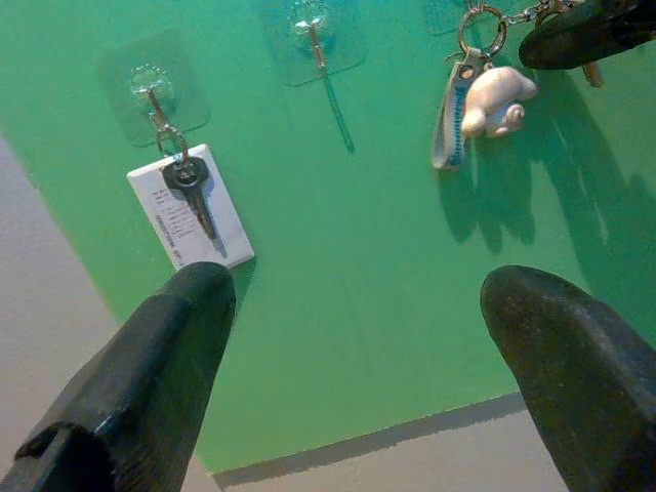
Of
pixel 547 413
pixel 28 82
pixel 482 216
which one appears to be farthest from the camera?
pixel 482 216

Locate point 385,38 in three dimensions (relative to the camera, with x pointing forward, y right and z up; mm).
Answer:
(234, 31, 122)

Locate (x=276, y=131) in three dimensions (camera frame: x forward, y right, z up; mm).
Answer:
(248, -33, 72)

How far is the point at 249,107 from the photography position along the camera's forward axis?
0.242m

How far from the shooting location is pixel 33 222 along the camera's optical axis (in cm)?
26.3

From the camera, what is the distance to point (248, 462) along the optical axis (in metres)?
0.363

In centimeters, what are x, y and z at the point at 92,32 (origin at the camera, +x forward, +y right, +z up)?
(22.0, -12.8, 11.9)

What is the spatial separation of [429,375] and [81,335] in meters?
0.266

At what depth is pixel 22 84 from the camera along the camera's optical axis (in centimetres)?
22.7

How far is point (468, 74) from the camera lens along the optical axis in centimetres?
24.2

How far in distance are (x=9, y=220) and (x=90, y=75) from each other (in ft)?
0.361

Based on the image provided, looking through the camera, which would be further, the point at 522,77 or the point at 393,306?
the point at 393,306

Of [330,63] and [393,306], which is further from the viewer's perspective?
[393,306]

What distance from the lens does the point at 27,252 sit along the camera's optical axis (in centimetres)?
27.1

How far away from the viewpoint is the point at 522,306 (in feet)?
0.278

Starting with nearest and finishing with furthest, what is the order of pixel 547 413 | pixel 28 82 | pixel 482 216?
pixel 547 413 → pixel 28 82 → pixel 482 216

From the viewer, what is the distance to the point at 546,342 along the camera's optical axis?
7.7 centimetres

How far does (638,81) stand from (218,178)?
0.263 metres

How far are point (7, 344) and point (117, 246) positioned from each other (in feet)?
0.407

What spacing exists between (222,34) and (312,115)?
65 mm

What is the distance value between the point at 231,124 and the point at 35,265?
0.542 feet

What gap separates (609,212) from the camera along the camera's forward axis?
0.287m

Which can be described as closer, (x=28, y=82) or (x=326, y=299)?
(x=28, y=82)
